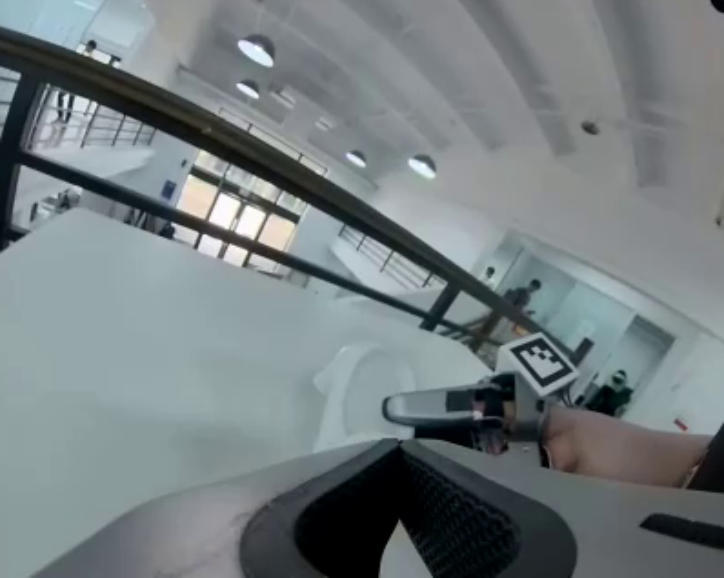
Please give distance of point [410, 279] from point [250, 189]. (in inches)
Best guess: 191.4 inches.

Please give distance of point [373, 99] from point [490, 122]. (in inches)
Best guess: 98.8 inches.

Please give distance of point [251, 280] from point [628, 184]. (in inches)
Best guess: 193.6 inches.

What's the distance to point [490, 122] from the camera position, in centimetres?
It's roughly 430.0 centimetres from the lens.

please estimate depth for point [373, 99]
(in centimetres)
531.8 centimetres from the camera.

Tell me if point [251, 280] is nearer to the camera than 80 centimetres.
Yep.

